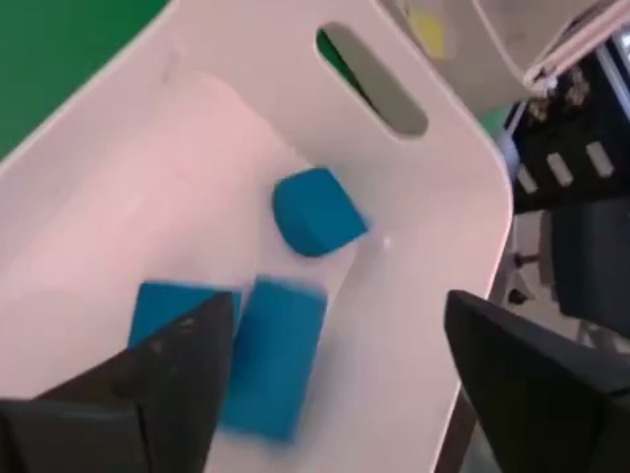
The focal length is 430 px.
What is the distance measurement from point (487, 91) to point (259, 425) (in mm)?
166

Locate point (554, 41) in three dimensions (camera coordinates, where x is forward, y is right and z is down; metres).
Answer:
(0.244, 0.135, -0.110)

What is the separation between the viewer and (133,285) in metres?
0.151

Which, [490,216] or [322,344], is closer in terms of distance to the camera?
[490,216]

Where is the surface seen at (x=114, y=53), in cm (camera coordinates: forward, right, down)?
(16.4, -7.9, -7.2)

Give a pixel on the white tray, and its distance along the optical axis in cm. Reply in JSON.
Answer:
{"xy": [427, 171], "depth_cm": 17.1}

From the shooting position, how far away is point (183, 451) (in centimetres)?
7.2

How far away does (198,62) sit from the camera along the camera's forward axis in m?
0.177

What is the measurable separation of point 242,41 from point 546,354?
14.8 centimetres

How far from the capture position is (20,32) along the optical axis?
0.146 metres

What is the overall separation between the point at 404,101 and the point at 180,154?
93mm

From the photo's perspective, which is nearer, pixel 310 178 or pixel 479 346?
pixel 479 346

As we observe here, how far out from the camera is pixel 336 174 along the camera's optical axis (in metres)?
0.197

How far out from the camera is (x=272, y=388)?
6.00 inches

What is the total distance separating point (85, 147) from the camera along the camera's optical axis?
0.483 feet

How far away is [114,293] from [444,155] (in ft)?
0.431

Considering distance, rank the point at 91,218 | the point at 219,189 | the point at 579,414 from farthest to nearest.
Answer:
the point at 219,189, the point at 91,218, the point at 579,414

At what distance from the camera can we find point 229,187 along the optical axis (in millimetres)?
179
